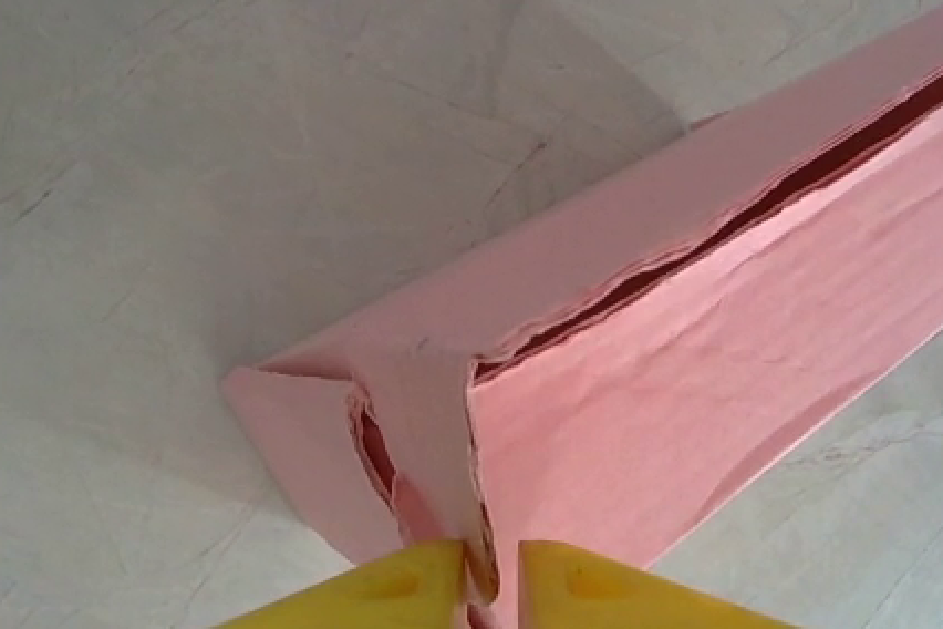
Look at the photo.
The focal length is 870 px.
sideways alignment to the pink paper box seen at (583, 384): right 1.2 centimeters
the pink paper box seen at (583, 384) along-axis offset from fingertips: 2.7 centimeters
